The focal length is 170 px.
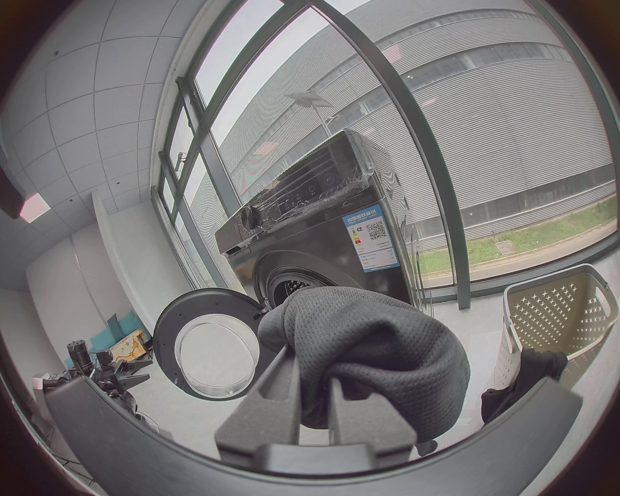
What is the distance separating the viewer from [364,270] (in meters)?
0.30

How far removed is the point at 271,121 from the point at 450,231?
122.9 cm

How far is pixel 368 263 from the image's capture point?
11.36 inches

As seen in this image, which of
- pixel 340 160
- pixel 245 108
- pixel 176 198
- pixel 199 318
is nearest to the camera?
pixel 340 160

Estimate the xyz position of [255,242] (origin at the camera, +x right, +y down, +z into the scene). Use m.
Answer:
(-0.150, -0.013, 0.445)

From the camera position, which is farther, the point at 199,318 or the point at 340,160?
the point at 199,318

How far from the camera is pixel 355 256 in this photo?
0.30 m

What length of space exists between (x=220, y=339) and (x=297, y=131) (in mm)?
1125

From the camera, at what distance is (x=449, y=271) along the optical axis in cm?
74.3

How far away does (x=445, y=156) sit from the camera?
0.55m

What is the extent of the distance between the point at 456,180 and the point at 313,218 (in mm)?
730

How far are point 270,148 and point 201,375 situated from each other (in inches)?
51.88

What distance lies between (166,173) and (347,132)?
3.30 m

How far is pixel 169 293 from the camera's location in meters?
2.81

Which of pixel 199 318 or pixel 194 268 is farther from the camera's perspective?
pixel 194 268

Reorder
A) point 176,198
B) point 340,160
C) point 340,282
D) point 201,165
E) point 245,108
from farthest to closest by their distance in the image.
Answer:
point 176,198 > point 201,165 > point 245,108 > point 340,282 > point 340,160

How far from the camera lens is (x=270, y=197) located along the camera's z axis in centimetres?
35.1

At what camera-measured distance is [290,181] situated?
0.31 meters

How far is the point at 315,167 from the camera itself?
267 mm

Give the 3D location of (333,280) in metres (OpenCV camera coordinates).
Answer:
(0.051, 0.071, 0.363)

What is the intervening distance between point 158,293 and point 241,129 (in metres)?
3.53

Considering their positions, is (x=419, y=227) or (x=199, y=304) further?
(x=419, y=227)

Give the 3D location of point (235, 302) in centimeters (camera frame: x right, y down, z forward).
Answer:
(-25.3, 18.6, 52.7)
